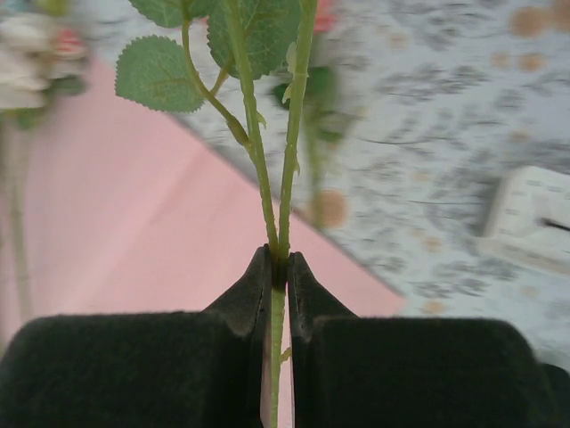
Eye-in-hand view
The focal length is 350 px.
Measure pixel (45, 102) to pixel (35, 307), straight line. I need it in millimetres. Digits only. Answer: 227
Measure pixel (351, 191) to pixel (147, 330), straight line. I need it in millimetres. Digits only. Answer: 327
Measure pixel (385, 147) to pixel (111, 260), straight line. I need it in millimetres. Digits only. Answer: 310
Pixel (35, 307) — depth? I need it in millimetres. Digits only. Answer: 389
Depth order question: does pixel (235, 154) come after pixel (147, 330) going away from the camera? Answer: yep
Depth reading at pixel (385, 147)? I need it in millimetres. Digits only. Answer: 345
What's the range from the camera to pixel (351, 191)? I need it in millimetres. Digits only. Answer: 349
